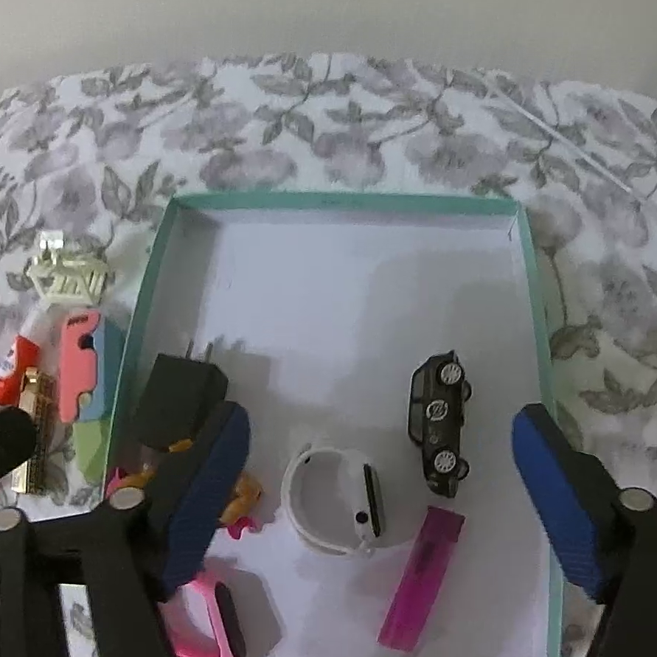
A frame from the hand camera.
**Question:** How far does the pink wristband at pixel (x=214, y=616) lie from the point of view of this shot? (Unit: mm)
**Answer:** I'd say 168 millimetres.

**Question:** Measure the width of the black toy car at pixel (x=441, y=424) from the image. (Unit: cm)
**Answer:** Something like 2.8 centimetres.

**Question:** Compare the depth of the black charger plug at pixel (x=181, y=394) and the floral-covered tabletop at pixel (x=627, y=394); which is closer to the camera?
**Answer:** Pretty sure it's the black charger plug.

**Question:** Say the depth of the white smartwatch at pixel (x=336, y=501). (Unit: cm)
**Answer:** Its depth is about 21.9 centimetres.

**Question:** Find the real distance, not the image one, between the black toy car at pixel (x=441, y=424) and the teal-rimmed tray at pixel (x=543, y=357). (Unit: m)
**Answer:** My estimate is 0.071 metres.

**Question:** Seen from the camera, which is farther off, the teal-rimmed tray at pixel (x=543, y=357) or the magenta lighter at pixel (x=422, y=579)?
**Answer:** The teal-rimmed tray, I'd say.

